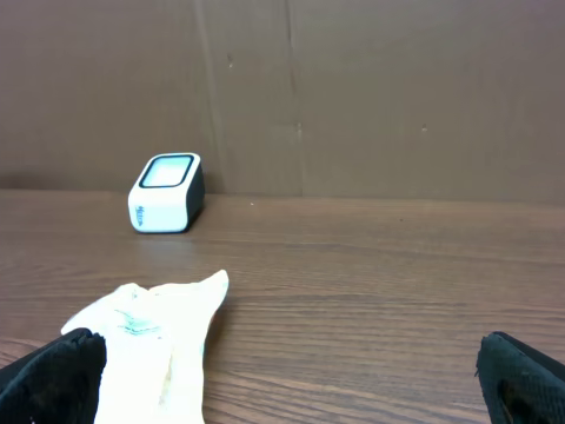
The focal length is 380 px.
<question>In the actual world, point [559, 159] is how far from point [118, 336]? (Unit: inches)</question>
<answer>~23.2 inches</answer>
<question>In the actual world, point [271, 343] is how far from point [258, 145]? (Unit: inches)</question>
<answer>~14.7 inches</answer>
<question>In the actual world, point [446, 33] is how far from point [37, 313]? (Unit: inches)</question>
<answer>~23.7 inches</answer>
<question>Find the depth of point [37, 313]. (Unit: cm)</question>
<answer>~42.9 centimeters</answer>
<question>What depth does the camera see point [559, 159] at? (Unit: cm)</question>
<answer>~51.5 centimeters</answer>
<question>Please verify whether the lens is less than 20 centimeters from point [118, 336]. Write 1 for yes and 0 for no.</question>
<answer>0</answer>
